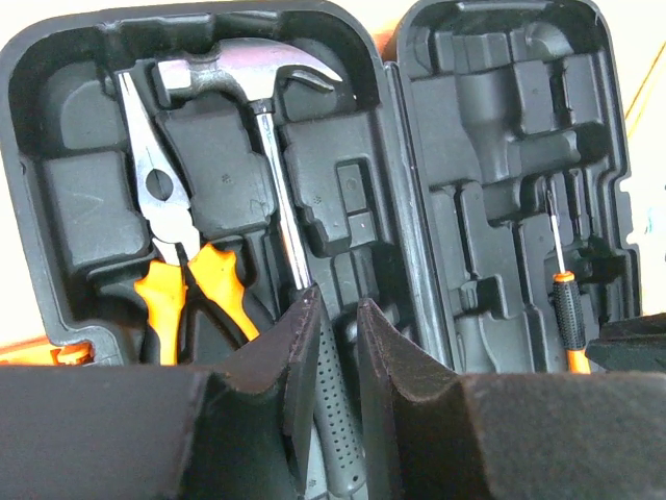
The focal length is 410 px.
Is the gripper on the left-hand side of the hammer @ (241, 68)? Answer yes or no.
no
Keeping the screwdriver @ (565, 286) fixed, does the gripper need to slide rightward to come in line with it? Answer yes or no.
yes
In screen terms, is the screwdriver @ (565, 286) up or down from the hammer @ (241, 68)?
down
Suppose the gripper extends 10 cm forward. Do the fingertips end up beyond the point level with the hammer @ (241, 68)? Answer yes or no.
yes
